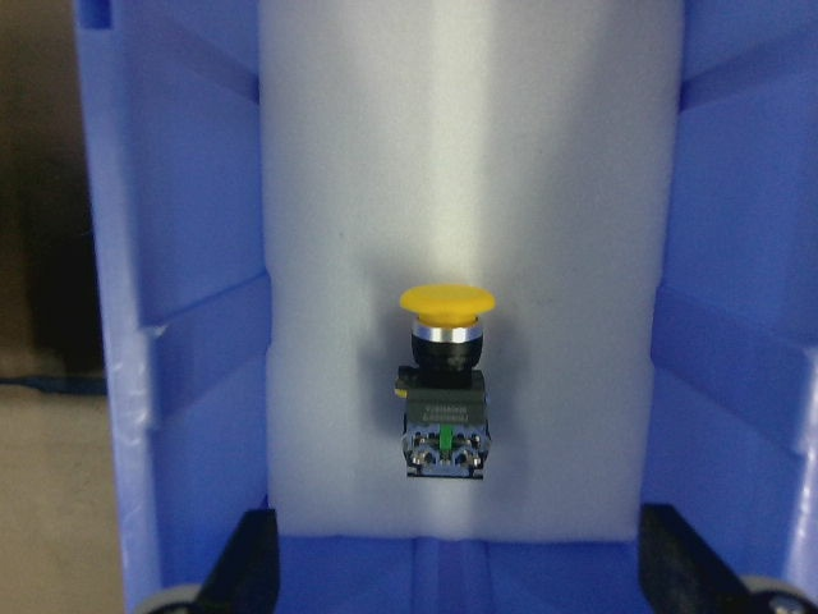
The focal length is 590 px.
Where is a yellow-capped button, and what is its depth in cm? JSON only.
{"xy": [444, 306], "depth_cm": 23.6}
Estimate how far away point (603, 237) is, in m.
0.258
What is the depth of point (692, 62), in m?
0.237
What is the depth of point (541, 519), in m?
0.282
